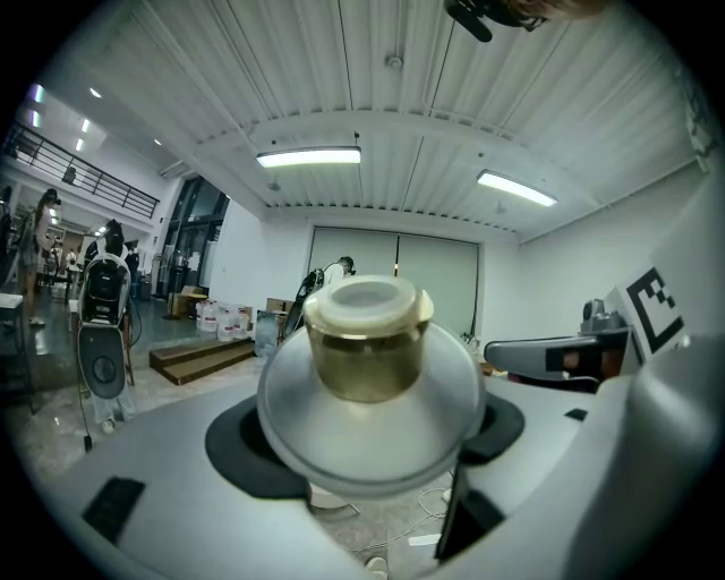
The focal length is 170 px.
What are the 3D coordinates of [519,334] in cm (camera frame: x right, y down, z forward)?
(317.1, 94.6, 278.9)

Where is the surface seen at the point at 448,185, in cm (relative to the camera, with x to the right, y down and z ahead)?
(115.2, -147.4, 206.6)

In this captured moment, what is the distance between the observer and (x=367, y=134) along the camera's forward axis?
1436mm

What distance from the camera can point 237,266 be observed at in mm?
3091

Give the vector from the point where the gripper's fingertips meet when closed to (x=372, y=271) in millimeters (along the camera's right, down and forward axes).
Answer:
(100, -394, 3097)

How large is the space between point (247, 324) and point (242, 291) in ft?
2.36

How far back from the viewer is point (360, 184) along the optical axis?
7.662 ft

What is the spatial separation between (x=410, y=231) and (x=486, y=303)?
202.3 cm

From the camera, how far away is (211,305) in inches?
91.36

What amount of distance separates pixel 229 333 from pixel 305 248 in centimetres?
201.4

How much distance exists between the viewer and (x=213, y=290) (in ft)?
10.04

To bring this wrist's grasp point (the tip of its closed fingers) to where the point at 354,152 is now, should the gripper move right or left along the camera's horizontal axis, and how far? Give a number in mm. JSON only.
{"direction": "left", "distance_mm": 125}

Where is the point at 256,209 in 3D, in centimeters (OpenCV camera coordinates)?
(-213.4, -156.4, 281.4)

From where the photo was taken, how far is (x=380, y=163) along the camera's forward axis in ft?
6.15

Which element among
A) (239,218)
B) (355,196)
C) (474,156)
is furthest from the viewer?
(239,218)

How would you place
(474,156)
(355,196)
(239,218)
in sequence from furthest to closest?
(239,218), (355,196), (474,156)

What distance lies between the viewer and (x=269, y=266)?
3.08m

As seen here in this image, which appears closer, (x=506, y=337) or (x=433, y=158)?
(x=433, y=158)

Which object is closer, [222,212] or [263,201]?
[263,201]

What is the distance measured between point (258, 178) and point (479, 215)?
3.82 m

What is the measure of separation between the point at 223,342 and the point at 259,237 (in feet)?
7.01

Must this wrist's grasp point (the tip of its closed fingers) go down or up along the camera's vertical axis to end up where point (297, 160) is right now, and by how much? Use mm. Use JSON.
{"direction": "up", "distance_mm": 1399}

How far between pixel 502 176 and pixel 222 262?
16.205 feet

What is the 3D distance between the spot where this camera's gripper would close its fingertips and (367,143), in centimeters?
222.6

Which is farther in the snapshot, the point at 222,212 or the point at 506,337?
the point at 222,212

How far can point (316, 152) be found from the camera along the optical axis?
136.2cm

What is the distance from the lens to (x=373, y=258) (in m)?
3.23
